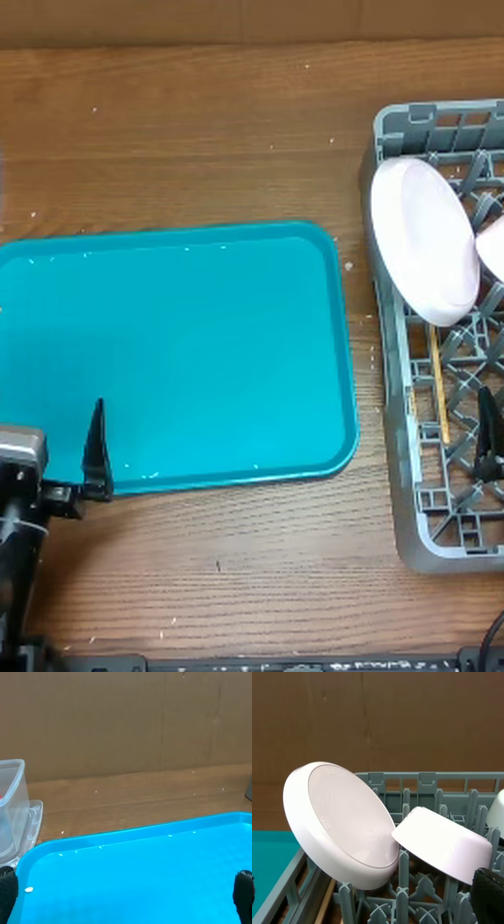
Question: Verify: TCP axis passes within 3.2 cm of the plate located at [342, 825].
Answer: no

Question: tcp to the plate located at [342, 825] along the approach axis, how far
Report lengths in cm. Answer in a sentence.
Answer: For the fingertips to be even with the plate located at [342, 825], the arm must advance 14.7 cm.

